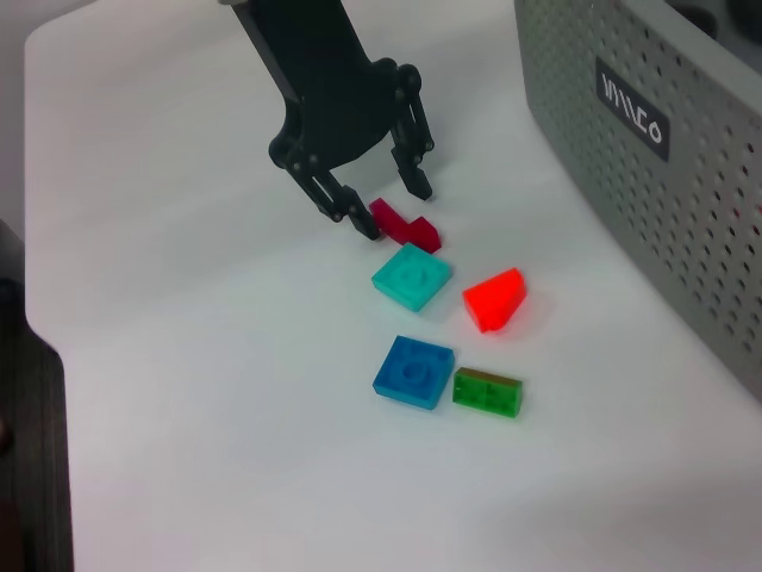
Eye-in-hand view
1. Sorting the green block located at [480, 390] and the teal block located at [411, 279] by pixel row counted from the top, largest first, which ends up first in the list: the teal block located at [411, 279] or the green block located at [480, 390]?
the green block
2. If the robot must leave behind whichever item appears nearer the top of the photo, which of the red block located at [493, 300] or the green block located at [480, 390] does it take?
the green block
